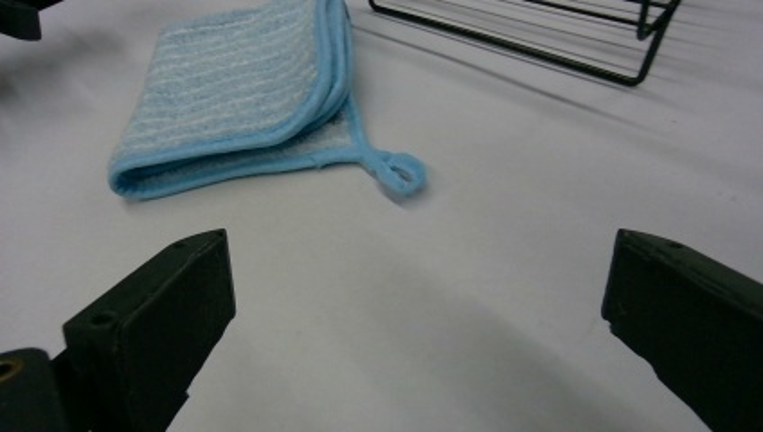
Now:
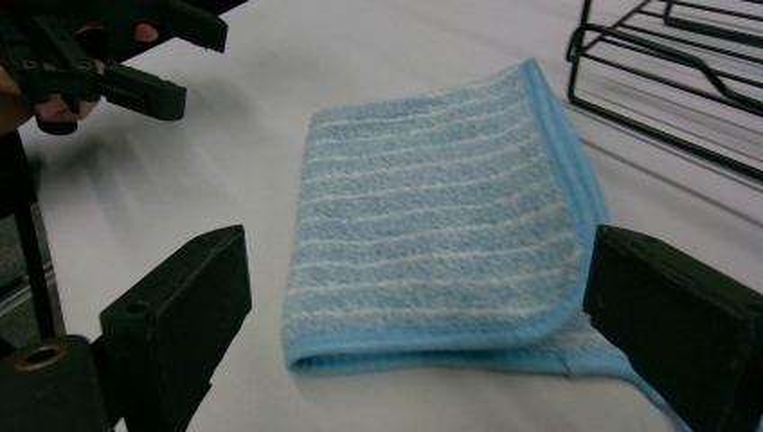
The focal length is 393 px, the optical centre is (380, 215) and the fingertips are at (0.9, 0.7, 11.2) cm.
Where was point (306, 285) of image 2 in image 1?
[132, 134]
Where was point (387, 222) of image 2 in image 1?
[203, 91]
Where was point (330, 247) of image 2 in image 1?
[156, 110]
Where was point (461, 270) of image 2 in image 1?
[243, 107]
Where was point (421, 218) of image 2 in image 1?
[227, 84]
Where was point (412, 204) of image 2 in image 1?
[223, 76]
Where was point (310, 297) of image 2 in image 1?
[132, 140]
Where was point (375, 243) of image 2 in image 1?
[191, 106]
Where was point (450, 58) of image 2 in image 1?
out of view
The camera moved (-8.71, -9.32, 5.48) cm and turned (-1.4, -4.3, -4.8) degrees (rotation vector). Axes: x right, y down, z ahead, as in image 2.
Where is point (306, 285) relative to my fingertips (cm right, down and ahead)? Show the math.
In image 1: (132, 134)
Lens distortion: small
Without the rotation = (132, 134) rotated by (1.4, 4.3, 4.8) degrees = (178, 109)
Shift in y = 109 - 285 = -176 px
Pixels from centre = 109 - 215 = -106 px
Depth = (focal length × move down - pixels from centre × move ahead) / shift = (393 × (-9.32) - (-106) × 5.48) / (-176) = (-3662.76 - (-580.88)) / (-176) = -3081.88 / (-176) = 17.5 cm
Right of the camera = (x - centre x) × depth / focal length = (306 - 380) × 17.5 / 393 = -3.3 cm
Down from the camera = (y - centre y) × depth / focal length = (285 - 215) × 17.5 / 393 = 3.1 cm
From the fingertips = (right, down, depth) - fingertips = (-3.3, 3.1, 17.5) - (0.9, 0.7, 11.2) = (-4.2, 2.4, 6.3) cm
Between the fingers? no
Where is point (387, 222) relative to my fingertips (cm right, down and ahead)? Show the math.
In image 1: (203, 91)
Lens distortion: small
Without the rotation = (203, 91) rotated by (1.4, 4.3, 4.8) degrees = (247, 71)
Shift in y = 71 - 222 = -151 px
Pixels from centre = 71 - 215 = -144 px
Depth = (focal length × move down - pixels from centre × move ahead) / shift = (393 × (-9.32) - (-144) × 5.48) / (-151) = (-3662.76 - (-789.12)) / (-151) = -2873.64 / (-151) = 19.0 cm
Right of the camera = (x - centre x) × depth / focal length = (387 - 380) × 19.0 / 393 = 0.3 cm
Down from the camera = (y - centre y) × depth / focal length = (222 - 215) × 19.0 / 393 = 0.3 cm
From the fingertips = (right, down, depth) - fingertips = (0.3, 0.3, 19.0) - (0.9, 0.7, 11.2) = (-0.6, -0.4, 7.8) cm
Between the fingers? no
